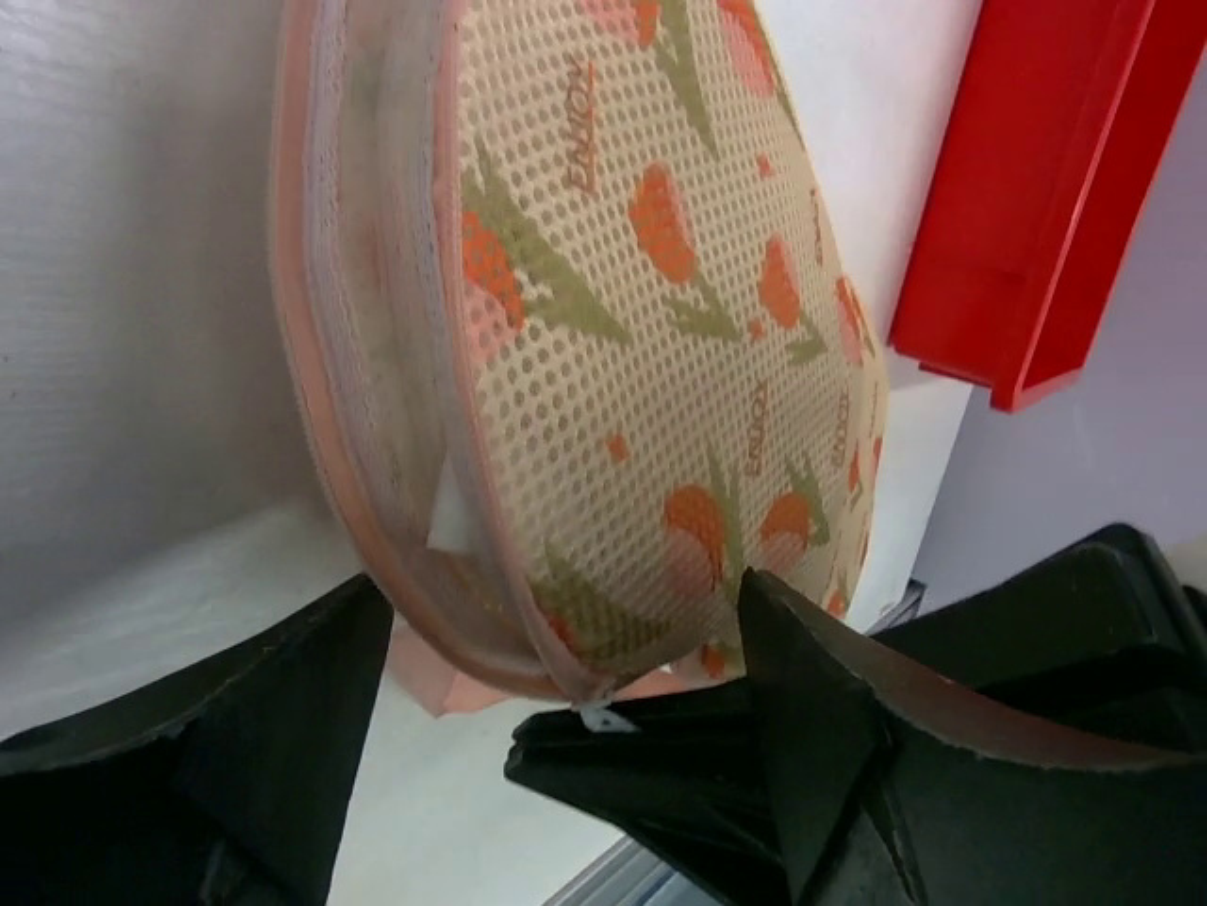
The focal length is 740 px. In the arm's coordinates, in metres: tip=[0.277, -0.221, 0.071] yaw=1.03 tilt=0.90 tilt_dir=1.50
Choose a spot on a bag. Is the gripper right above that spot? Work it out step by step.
Bag: at (589, 359)
Going straight down, the gripper lands at: (575, 580)
Gap right in the picture: about -0.003 m
Gap up in the picture: about 0.050 m
Picture right, in the arm's axes = (cos(yaw), sin(yaw)) = (cos(1.03), sin(1.03)) = (0.515, 0.857)
Picture up, in the arm's axes = (-sin(yaw), cos(yaw)) = (-0.857, 0.515)
Move = gap right * picture right + gap up * picture up = -0.003 * (0.515, 0.857) + 0.050 * (-0.857, 0.515) = (-0.044, 0.023) m
Target = tip + move = (0.277, -0.221) + (-0.044, 0.023) = (0.233, -0.198) m
Length of the move = sqrt((-0.044)^2 + 0.023^2) = 0.050 m
Lined up (within 0.02 m)? 0.050 >= 0.02, so no
